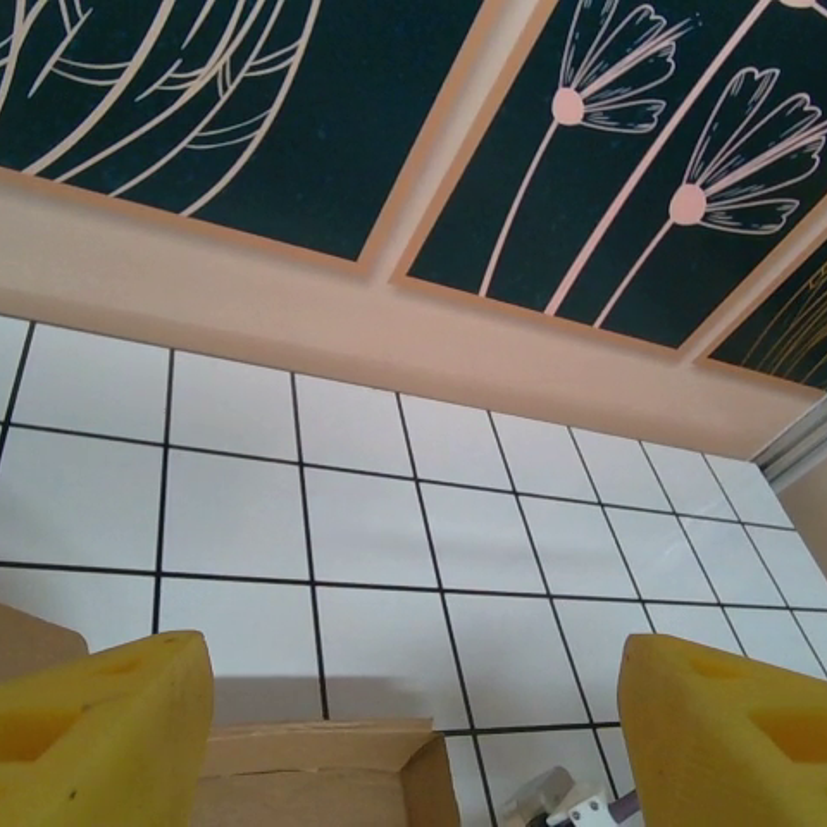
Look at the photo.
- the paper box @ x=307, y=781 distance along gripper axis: 17.6 centimetres
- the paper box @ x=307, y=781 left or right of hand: left
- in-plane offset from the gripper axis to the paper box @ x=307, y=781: 5.6 centimetres to the left, 27.4 centimetres down
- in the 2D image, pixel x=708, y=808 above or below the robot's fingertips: below
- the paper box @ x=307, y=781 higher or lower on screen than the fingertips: lower
